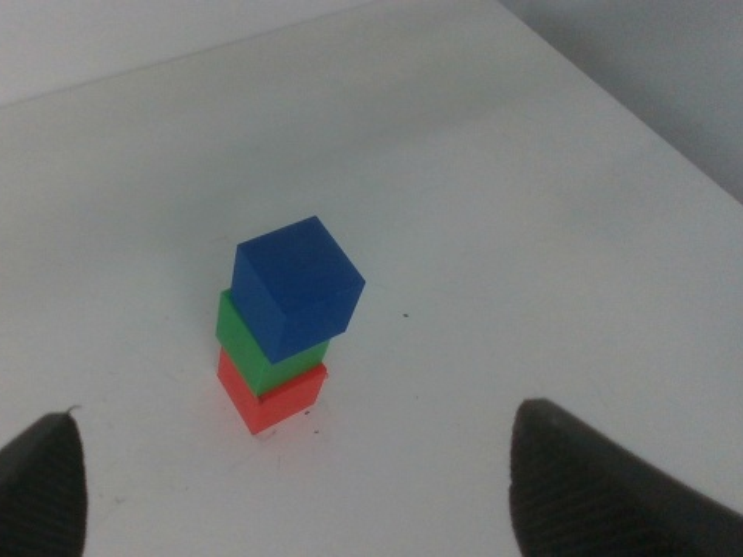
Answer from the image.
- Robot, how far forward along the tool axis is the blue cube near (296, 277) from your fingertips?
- That'd be 23.5cm.
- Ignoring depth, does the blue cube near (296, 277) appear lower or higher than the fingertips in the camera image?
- The blue cube near (296, 277) is higher in the camera image.
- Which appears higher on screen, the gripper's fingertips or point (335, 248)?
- In the image, point (335, 248) appears higher than the gripper's fingertips.
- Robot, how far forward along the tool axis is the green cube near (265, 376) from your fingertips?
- That'd be 25.5cm.
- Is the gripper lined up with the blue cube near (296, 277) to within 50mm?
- no
